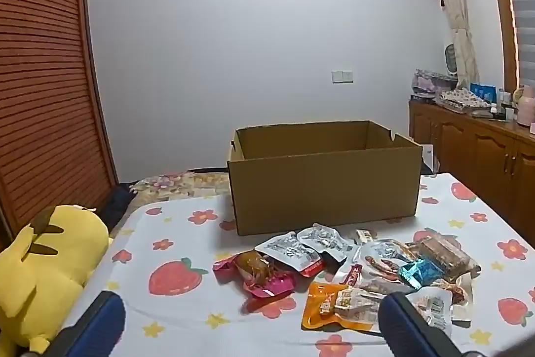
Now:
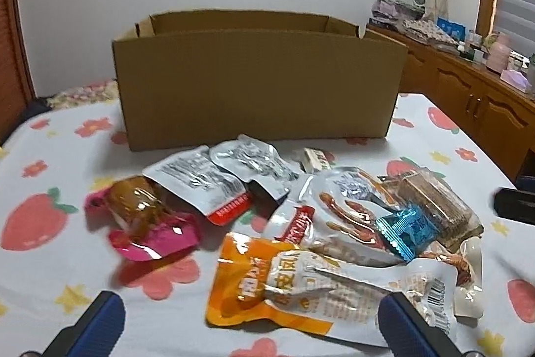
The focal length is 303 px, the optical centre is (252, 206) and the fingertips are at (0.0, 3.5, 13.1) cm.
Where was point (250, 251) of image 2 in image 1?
[325, 290]
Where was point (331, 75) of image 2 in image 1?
[371, 177]
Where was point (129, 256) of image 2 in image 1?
[256, 294]
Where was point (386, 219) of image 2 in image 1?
[405, 267]
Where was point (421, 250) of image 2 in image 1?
[427, 283]
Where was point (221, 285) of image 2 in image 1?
[309, 308]
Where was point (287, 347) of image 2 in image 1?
[347, 338]
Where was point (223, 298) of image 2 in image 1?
[311, 314]
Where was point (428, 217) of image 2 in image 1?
[435, 264]
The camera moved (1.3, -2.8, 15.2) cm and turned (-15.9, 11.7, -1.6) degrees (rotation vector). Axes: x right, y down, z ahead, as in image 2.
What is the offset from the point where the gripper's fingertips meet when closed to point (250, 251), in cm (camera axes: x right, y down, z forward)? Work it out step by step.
Match in image 1: (325, 290)
Lens distortion: too large to triangulate
Depth: about 19.4 cm
Right of the camera = (x - centre x) * depth / focal length = (250 - 252) * 19.4 / 303 = -0.1 cm
Down from the camera = (y - centre y) * depth / focal length = (251 - 206) * 19.4 / 303 = 2.9 cm
From the fingertips = (right, down, depth) - fingertips = (-0.1, 2.9, 19.4) - (0.0, 3.5, 13.1) = (-0.1, -0.6, 6.3) cm
Between the fingers? no
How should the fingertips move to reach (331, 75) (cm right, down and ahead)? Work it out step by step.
Match in image 1: (371, 177)
Lens distortion: too large to triangulate
Depth: about 28.3 cm
Right of the camera: about 8.1 cm
Down from the camera: about -13.3 cm
From the fingertips = (right, down, depth) - fingertips = (8.1, -13.3, 28.3) - (0.0, 3.5, 13.1) = (8.1, -16.8, 15.2) cm
Between the fingers? no
